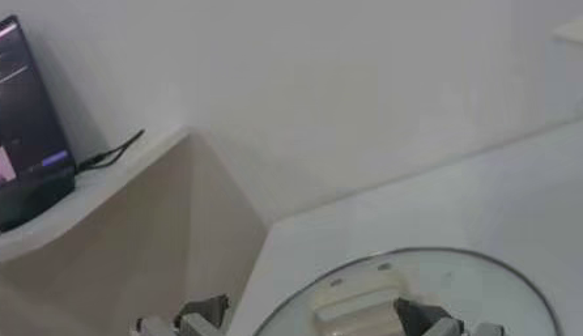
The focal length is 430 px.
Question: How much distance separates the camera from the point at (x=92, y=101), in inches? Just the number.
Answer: 27.7

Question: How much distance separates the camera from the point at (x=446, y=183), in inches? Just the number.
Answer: 22.8

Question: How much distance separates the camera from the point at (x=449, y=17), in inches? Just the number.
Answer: 22.4

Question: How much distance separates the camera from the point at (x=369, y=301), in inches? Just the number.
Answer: 13.1

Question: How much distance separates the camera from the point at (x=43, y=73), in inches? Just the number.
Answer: 27.7

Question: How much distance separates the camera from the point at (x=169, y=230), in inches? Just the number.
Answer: 29.8

